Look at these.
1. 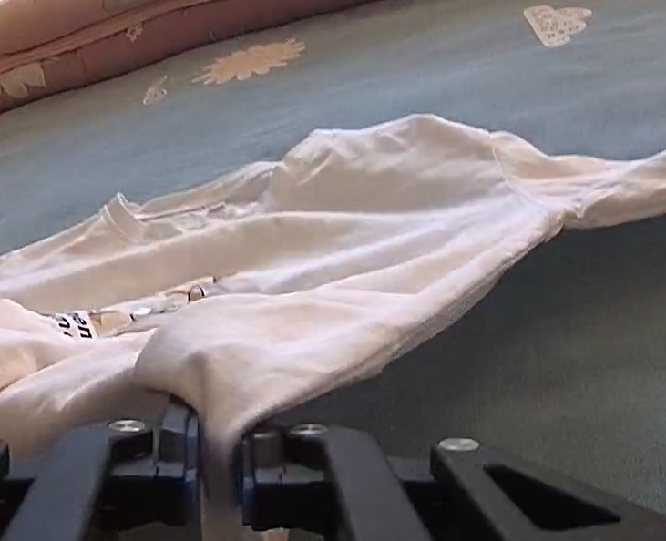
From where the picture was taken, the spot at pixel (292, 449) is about 0.101 m away.
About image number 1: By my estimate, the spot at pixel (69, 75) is 1.065 m from the camera.
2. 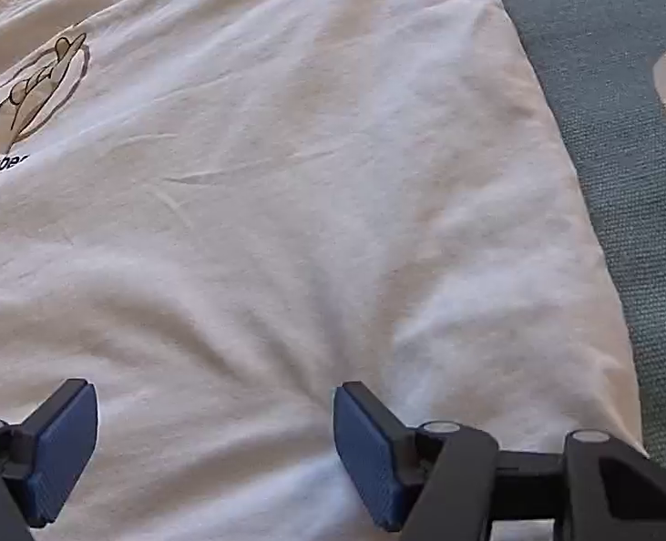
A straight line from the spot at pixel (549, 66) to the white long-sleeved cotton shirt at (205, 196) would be 0.125 m long.
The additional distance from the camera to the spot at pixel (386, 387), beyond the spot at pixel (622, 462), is 0.083 m.
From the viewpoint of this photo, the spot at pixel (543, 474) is 0.094 m away.
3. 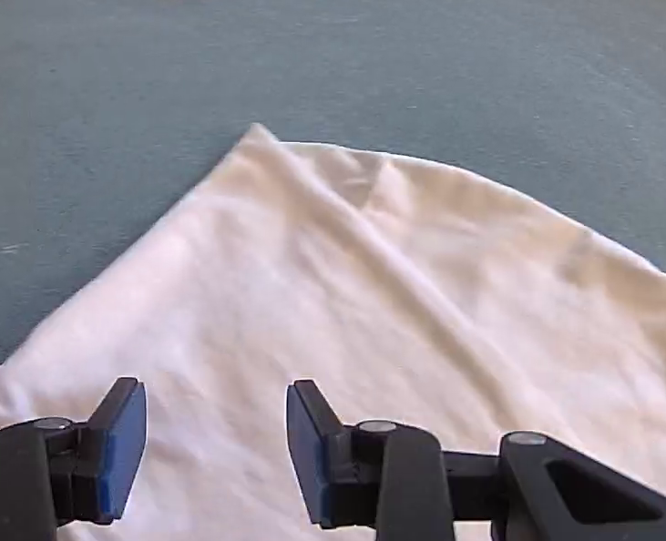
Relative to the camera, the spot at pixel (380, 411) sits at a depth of 0.195 m.
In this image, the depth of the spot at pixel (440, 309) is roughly 0.219 m.
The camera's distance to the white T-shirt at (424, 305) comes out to 0.218 m.
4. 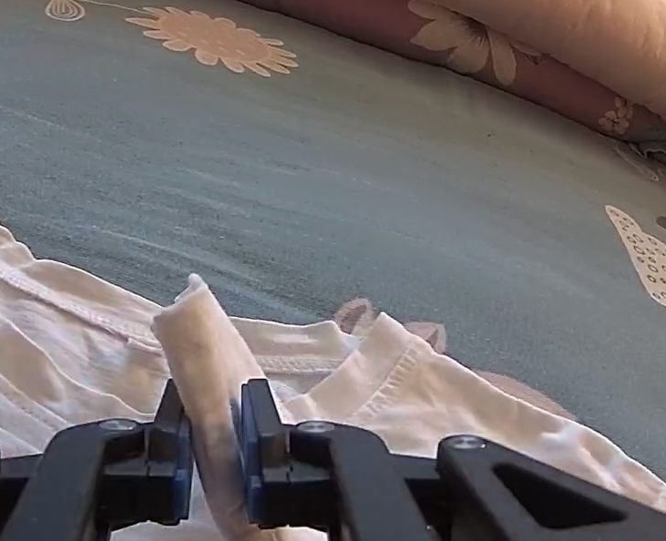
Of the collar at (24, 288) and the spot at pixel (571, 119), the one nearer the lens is the collar at (24, 288).
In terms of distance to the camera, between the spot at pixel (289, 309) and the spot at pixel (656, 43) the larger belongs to the spot at pixel (656, 43).
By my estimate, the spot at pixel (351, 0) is 0.692 m from the camera.
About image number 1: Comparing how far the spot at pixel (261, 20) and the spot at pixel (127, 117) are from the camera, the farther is the spot at pixel (261, 20).
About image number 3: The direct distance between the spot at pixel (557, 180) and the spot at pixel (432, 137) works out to 0.055 m.
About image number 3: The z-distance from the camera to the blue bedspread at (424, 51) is 0.320 m.
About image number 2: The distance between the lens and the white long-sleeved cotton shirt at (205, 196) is 0.228 m.
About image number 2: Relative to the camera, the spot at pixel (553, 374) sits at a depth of 0.152 m.
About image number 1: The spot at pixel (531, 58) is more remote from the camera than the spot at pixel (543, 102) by 0.077 m.
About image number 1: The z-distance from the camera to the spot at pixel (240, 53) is 0.888 m.
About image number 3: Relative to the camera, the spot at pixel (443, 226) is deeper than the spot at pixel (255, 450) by 0.058 m.
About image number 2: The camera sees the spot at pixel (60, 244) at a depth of 0.241 m.
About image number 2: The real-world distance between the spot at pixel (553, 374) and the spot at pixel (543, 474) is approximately 0.061 m.
